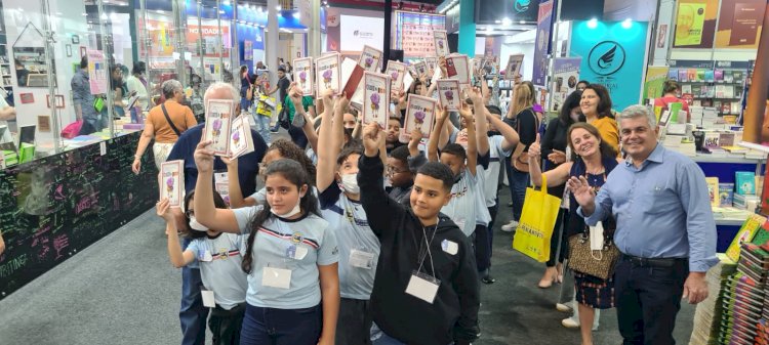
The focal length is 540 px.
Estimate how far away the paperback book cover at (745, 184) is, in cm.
451.6
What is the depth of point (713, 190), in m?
4.469
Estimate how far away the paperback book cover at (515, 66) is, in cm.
618.8
